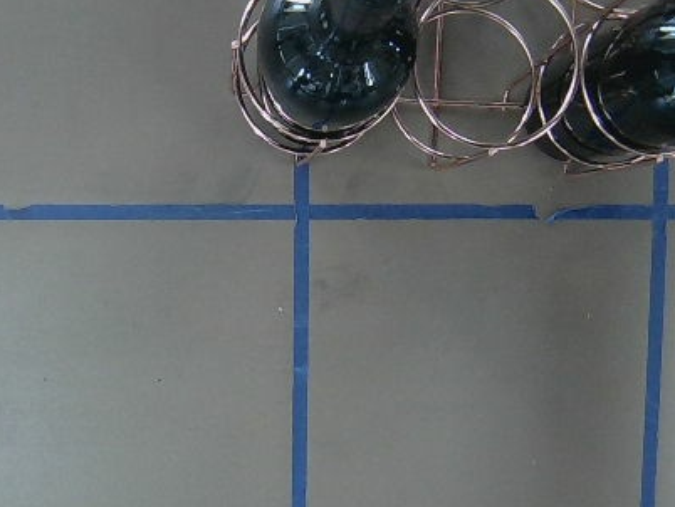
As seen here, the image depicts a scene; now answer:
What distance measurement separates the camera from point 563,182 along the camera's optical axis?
0.525 m

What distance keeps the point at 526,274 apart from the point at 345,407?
14.8 cm

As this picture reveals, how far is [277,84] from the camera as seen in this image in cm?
34.6

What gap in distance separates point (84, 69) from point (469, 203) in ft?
0.853

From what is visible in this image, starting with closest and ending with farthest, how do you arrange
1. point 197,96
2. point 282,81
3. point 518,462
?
point 282,81 < point 197,96 < point 518,462

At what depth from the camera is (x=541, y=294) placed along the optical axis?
1.722 feet

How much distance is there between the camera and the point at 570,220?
0.527 meters

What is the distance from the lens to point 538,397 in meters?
0.526

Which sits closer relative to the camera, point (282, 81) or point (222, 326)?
point (282, 81)

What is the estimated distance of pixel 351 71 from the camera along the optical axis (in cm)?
33.1

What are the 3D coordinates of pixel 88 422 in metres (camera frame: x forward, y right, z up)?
(0.487, -0.161, -0.109)

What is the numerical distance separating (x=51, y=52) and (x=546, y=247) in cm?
34.1

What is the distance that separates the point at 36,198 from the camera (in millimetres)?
480

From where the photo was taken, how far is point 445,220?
0.516 metres

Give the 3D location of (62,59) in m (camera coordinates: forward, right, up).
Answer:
(0.481, -0.172, 0.122)

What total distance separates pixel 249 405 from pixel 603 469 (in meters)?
0.243

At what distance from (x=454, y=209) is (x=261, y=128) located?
13.6 cm

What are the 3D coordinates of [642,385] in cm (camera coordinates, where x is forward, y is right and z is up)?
(53.5, 20.3, -8.9)

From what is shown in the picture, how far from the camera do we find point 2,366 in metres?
0.479

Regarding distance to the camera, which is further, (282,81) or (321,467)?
(321,467)

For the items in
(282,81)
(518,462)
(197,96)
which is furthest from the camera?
(518,462)

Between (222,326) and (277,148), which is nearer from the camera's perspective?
(277,148)

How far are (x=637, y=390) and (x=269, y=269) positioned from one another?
260 millimetres
